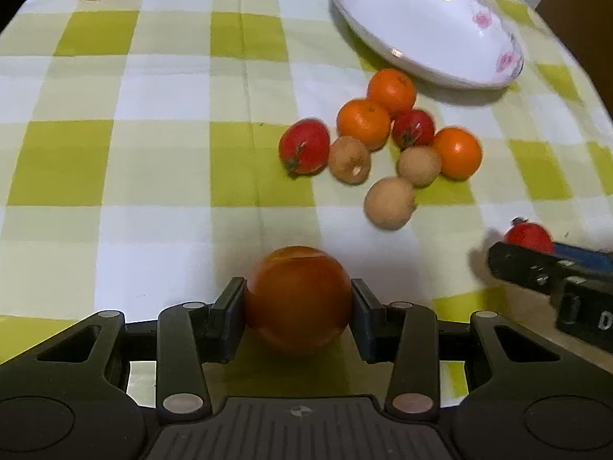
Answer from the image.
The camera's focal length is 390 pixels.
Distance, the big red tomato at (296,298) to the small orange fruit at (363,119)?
Around 5 in
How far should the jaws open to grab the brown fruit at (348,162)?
Around 1 in
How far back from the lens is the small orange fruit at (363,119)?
Around 9 in
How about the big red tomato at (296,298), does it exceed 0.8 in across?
Yes
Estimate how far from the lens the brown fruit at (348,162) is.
Around 8 in
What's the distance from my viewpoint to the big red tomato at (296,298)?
Around 5 in
